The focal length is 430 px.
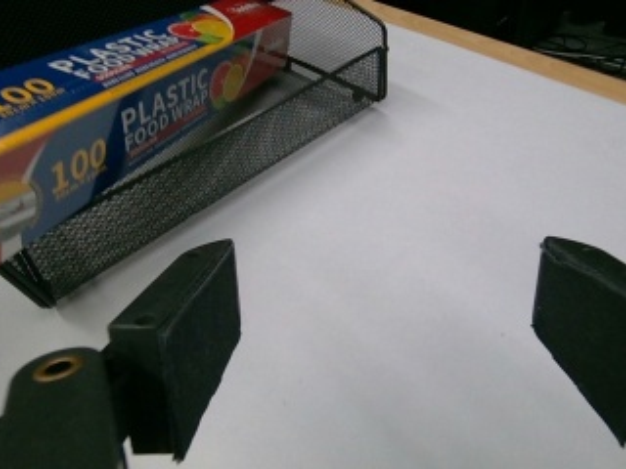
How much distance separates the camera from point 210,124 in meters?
0.38

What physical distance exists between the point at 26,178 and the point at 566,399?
0.952 feet

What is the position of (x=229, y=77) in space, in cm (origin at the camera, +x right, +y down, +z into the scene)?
(-6.2, -12.0, 33.1)

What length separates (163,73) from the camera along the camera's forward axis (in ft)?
0.90

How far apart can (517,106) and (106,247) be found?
0.35m

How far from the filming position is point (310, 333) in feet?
0.81

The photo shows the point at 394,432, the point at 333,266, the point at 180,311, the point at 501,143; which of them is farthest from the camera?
the point at 501,143

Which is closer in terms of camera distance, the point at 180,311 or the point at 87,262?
the point at 180,311

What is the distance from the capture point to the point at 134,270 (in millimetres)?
293

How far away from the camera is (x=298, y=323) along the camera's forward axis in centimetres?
25.2

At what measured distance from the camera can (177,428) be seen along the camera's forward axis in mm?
70

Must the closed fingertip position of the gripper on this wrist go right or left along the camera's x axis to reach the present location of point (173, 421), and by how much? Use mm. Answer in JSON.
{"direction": "left", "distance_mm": 41}

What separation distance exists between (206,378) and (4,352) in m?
0.25

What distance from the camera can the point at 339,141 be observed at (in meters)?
0.36

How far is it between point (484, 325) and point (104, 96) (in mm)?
249

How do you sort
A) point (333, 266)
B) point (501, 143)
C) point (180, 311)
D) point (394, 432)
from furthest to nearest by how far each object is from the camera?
point (501, 143) → point (333, 266) → point (394, 432) → point (180, 311)

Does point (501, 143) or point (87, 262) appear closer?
point (87, 262)

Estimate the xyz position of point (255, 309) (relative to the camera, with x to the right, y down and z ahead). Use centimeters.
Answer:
(-3.4, 4.6, 26.2)

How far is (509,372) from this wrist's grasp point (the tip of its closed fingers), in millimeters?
152

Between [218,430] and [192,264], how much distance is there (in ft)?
0.53

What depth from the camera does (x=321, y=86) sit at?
33.4cm

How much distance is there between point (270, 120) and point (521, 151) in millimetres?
199

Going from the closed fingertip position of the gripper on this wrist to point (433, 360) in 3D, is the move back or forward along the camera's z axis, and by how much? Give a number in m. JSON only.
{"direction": "forward", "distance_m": 0.116}

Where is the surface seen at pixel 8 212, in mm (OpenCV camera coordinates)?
(-145, -11, 217)

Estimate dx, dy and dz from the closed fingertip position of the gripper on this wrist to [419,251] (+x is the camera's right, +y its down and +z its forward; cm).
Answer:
(5.2, 0.5, 16.5)

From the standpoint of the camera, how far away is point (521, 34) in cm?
186.4
